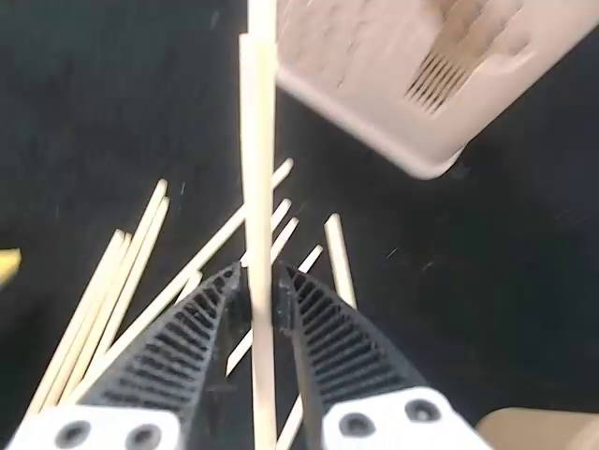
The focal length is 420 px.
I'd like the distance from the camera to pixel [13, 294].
22.9 cm.
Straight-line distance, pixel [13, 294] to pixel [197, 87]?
16.3 cm.
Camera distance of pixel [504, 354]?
24.1 cm.
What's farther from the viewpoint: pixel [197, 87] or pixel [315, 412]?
Pixel [197, 87].
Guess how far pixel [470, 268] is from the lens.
25.5 cm.
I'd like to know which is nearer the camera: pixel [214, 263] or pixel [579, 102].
Pixel [214, 263].
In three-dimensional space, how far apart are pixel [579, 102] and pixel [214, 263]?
27.7 cm.
